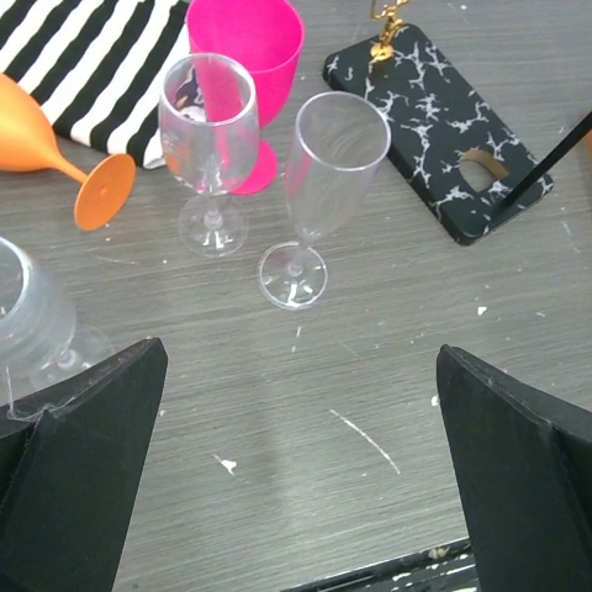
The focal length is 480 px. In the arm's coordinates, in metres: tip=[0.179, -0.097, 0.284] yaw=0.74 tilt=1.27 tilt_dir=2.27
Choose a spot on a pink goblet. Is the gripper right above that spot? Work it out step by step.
Pink goblet: at (259, 33)
Where the gripper would land: (253, 440)
Error right in the image ≈ -0.018 m
Error up in the image ≈ 0.286 m
Image right, in the arm's axes = (cos(yaw), sin(yaw)) = (cos(0.74), sin(0.74)) = (0.738, 0.674)
Image up, in the arm's axes = (-sin(yaw), cos(yaw)) = (-0.674, 0.738)
Move = error right × image right + error up × image up = -0.018 × (0.738, 0.674) + 0.286 × (-0.674, 0.738) = (-0.206, 0.199) m
New position = tip + move = (0.179, -0.097) + (-0.206, 0.199) = (-0.027, 0.102) m
Distance to move = √((-0.206)² + 0.199²) = 0.286 m
Lined up (within 0.02 m)? 0.286 ≥ 0.02, so no
